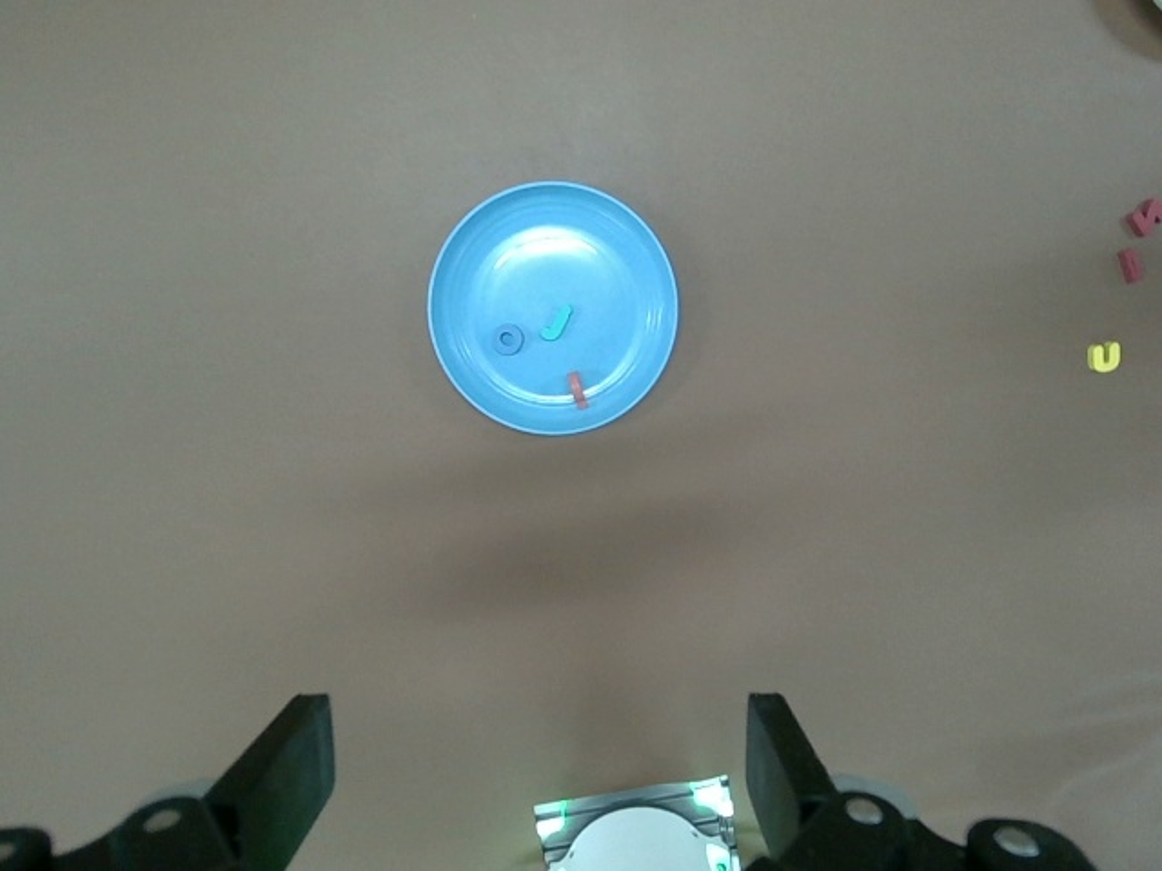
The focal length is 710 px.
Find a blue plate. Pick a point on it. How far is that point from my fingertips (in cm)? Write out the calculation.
Where the fingertips would meet: at (542, 709), depth ≈ 16.4 cm
Blue plate: at (554, 289), depth ≈ 57.3 cm
Ahead = object depth - fingertip depth = 57.3 - 16.4 = 40.9 cm
Right of the fingertips ≈ -1.6 cm
Down from the fingertips ≈ -18.8 cm
Distance = √(ahead² + right² + down²) = √(40.9² + (-1.6)² + (-18.8)²) = 45.0 cm
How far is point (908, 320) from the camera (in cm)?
59.5
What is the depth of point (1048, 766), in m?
0.707
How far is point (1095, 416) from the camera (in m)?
0.622
